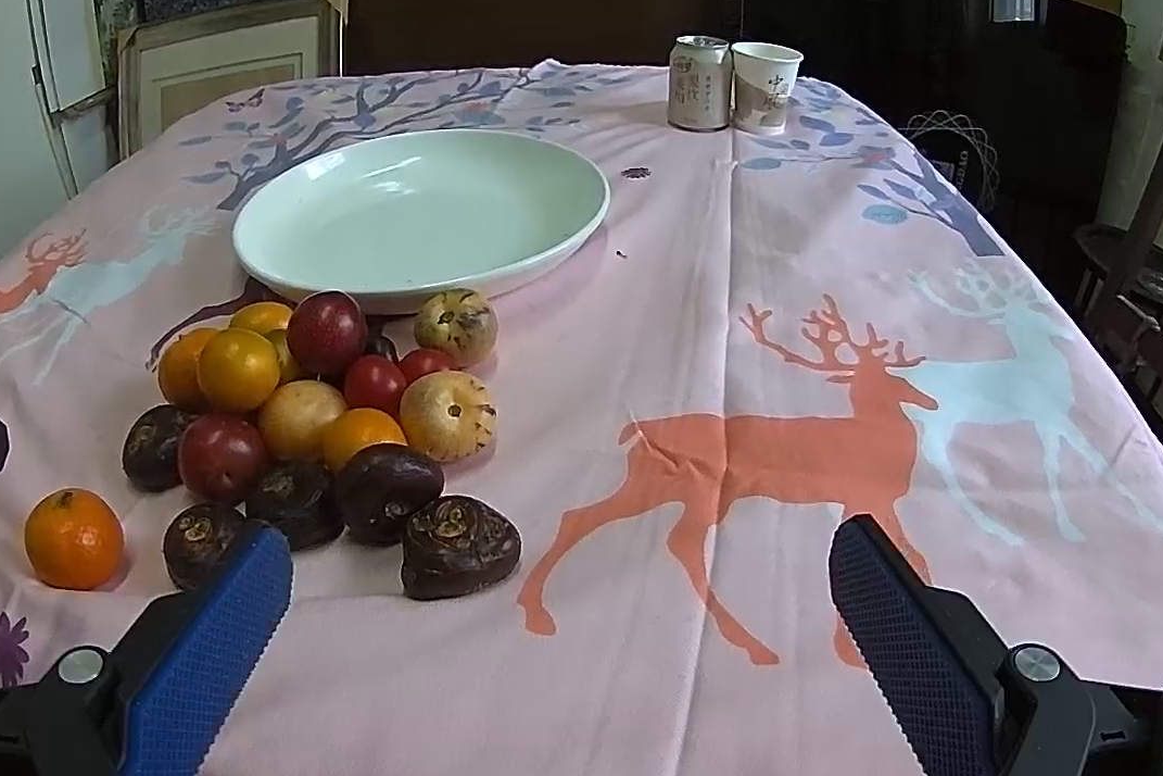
Question: Can the hand, opened 10 centimeters, get around the dark wrinkled fruit at (460, 548)? Reply YES or NO.
Answer: YES.

Question: In the actual world, the white plate at (394, 220) is how far from the dark wrinkled fruit at (460, 548)? Reply in plain English.
Answer: The distance is about 30.2 centimeters.

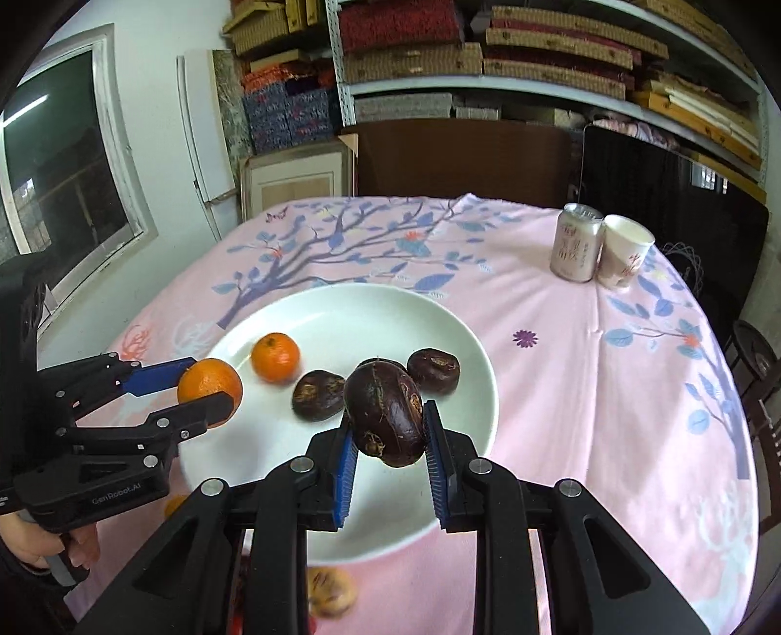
Question: In the actual world, the white plate at (340, 325) is how far from the can at (579, 225)? Reply in plain English.
Answer: The distance is about 29.9 centimeters.

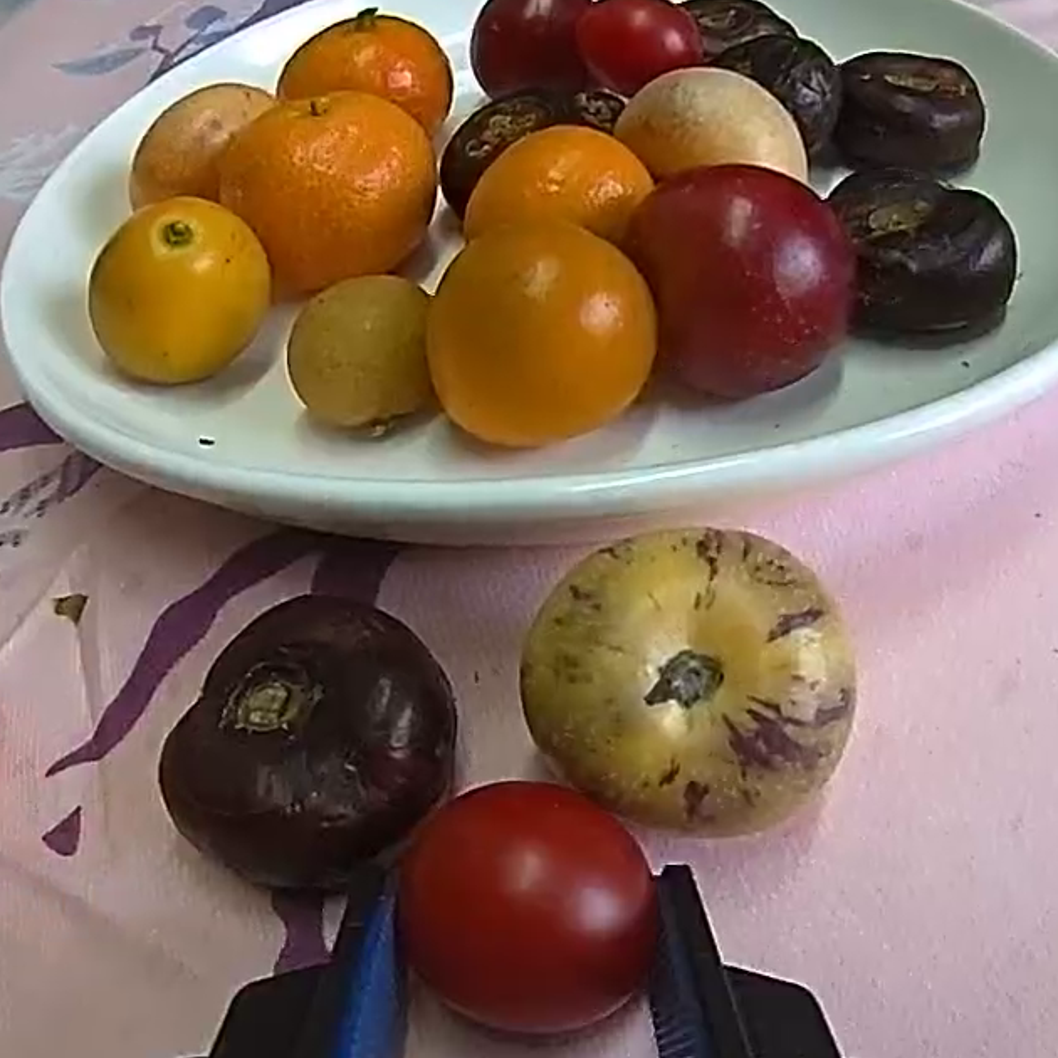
Question: In the actual world, the red tomato at (526, 897) is how far from the dark fruit at (937, 252)? Reply in plain English.
Answer: The distance is about 13.3 centimeters.

